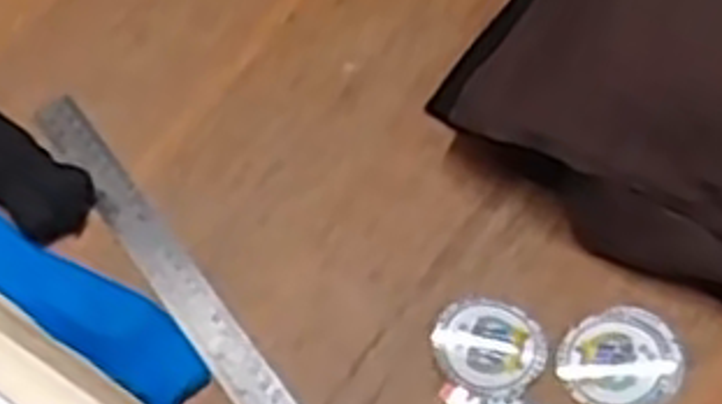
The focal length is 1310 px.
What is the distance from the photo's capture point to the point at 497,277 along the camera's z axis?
77.8 centimetres

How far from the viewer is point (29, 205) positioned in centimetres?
77.7

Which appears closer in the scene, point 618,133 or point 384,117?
point 618,133

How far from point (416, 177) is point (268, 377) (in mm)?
153

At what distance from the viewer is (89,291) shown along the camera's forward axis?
2.511 ft

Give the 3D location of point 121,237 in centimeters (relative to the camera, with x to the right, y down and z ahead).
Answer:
(-14.3, 2.2, 78.7)

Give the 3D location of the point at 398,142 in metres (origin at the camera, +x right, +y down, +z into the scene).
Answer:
(0.023, -0.036, 0.811)

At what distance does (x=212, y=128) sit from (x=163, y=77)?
49 millimetres

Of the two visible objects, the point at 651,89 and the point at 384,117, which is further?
the point at 384,117

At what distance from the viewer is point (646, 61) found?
2.424ft

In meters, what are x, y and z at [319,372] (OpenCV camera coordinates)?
(-0.024, 0.098, 0.755)

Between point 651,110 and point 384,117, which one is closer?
point 651,110

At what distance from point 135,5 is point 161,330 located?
225mm

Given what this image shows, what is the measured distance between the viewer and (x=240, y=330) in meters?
0.760

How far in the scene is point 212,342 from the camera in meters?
0.759

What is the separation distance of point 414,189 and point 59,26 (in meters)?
0.253

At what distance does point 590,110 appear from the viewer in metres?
0.729

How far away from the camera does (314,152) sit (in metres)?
0.806

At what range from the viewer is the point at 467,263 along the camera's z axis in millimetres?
780

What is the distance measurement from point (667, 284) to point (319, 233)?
20.9 centimetres

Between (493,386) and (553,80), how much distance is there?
0.583 feet
